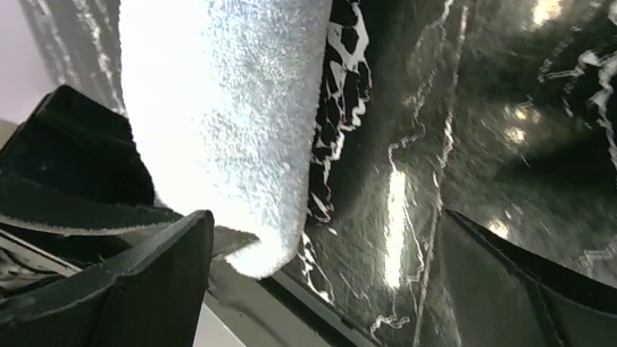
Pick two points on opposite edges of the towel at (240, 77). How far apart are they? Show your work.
Physical span ≈ 7.0 cm
Edge pixels: (122, 63), (318, 87)
Span in pixels = √((318 - 122)² + (87 - 63)²) = 197 px
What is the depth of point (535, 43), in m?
0.12
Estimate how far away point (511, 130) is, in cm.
14.0
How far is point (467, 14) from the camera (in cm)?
13.4
